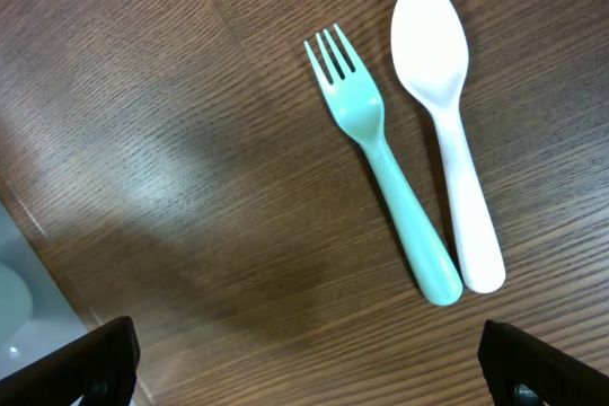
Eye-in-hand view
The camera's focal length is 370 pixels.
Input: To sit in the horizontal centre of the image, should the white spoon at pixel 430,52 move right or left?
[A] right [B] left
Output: [B] left
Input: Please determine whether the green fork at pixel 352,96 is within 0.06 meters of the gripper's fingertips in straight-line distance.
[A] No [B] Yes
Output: [A] No
